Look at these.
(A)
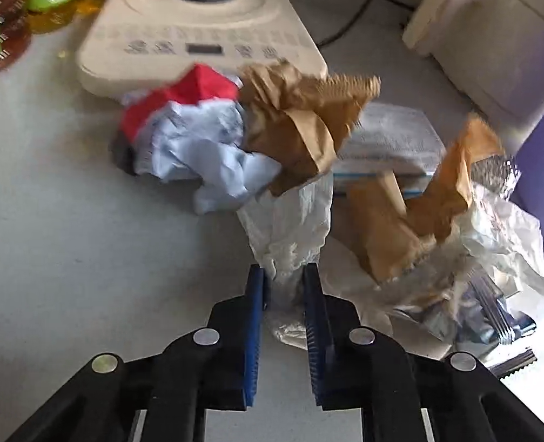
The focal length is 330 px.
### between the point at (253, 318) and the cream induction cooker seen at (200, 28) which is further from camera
The cream induction cooker seen at (200, 28).

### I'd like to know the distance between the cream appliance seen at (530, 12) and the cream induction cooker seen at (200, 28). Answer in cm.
Around 30.0 centimeters.

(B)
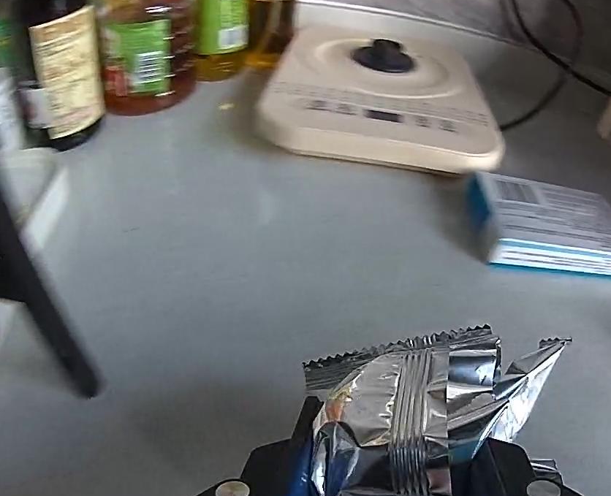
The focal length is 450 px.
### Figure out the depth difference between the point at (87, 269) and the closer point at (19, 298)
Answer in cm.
Around 9.7 centimeters.

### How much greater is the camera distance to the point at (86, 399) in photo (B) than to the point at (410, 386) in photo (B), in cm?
Around 7.0 centimeters.

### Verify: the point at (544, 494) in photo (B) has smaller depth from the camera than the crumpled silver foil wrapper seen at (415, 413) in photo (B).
Yes.

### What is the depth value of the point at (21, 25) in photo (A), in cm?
Around 17.4 centimeters.

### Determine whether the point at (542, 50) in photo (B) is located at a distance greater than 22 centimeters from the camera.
Yes.

